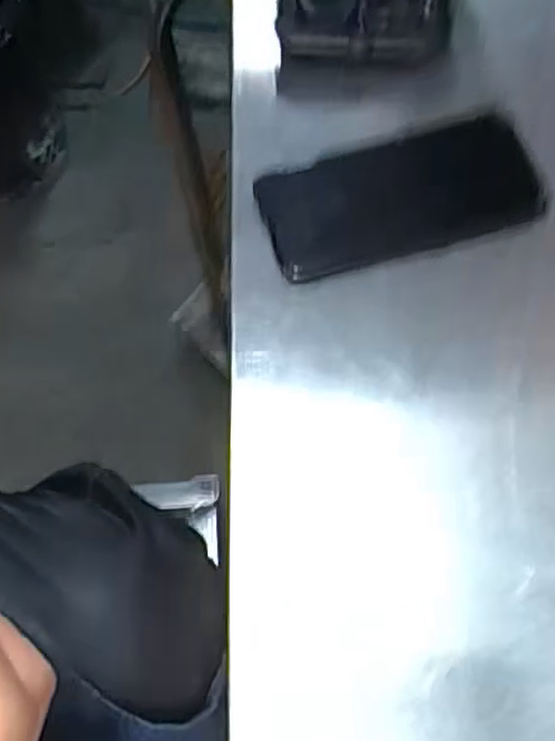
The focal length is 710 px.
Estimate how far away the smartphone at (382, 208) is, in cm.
41.6
